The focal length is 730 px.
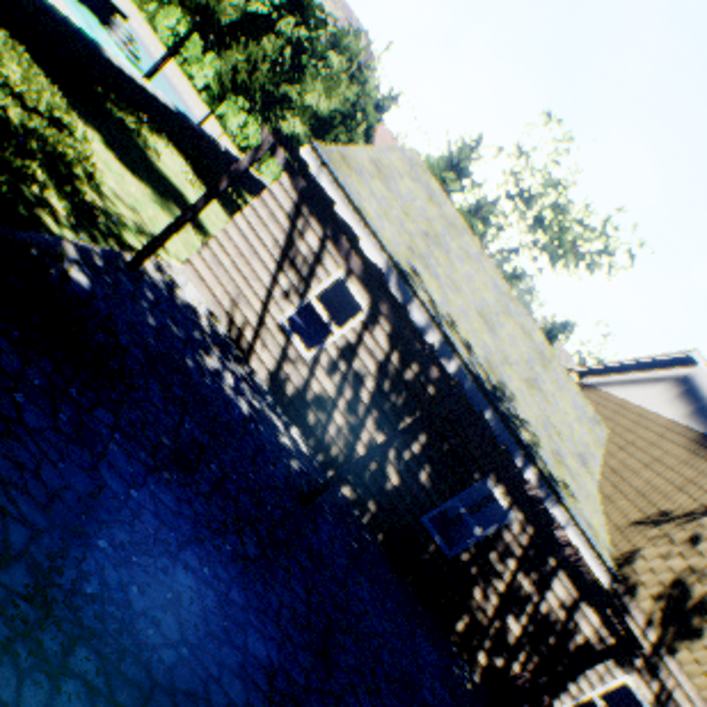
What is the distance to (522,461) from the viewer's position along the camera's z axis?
568 inches

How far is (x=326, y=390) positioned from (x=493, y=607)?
5687 mm

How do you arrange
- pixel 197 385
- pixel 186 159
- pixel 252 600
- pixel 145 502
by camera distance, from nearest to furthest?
pixel 145 502, pixel 252 600, pixel 197 385, pixel 186 159

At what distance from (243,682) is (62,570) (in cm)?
237

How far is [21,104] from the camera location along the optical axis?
12.7 m

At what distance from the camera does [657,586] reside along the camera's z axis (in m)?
14.6

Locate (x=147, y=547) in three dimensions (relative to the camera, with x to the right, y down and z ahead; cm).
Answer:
(-202, 189, 680)

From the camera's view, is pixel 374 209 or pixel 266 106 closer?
pixel 374 209

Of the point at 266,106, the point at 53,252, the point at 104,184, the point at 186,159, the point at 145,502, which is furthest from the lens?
the point at 266,106

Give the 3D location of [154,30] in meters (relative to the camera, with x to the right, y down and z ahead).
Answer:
(-11.45, -17.73, 44.39)

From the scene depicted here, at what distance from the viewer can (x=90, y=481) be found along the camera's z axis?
22.0 feet

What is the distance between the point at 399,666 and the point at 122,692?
273 inches

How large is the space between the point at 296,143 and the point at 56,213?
27.6m

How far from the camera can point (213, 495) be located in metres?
9.09

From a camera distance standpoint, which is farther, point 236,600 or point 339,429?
point 339,429

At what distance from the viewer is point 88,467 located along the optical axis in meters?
6.83

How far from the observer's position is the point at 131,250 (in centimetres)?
1294

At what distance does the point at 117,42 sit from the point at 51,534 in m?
35.1

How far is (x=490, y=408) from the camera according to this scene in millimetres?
14455

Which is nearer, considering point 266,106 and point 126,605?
point 126,605

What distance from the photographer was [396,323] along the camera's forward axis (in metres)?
11.8

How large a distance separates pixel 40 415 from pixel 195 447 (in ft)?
10.2

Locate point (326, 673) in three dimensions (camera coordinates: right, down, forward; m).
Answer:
(-0.32, 3.93, 8.50)
